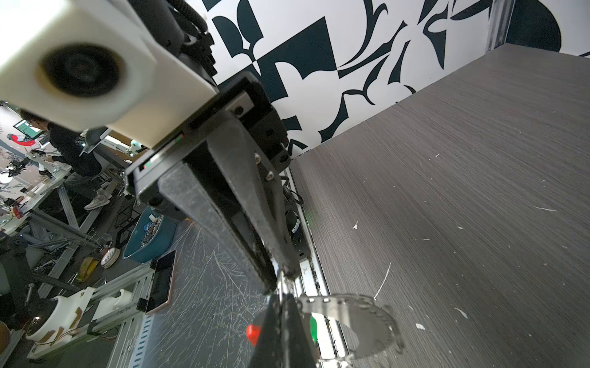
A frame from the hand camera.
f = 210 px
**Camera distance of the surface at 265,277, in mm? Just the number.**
96

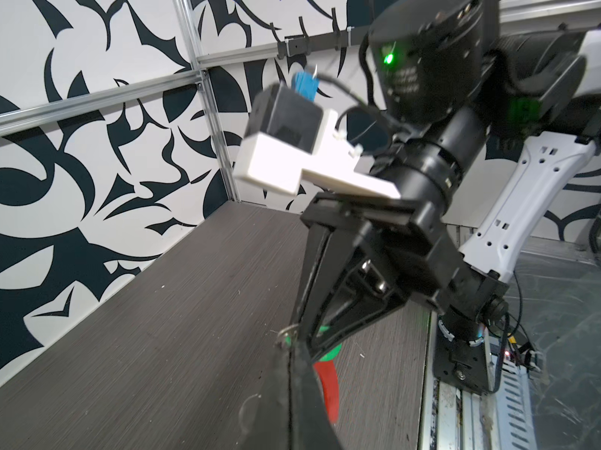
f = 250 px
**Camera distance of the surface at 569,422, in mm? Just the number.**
361

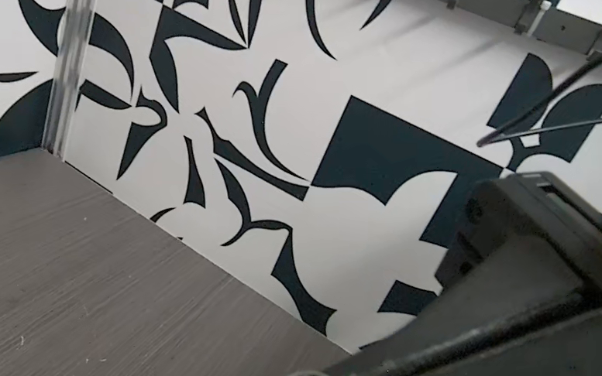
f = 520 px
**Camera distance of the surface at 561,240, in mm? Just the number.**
152

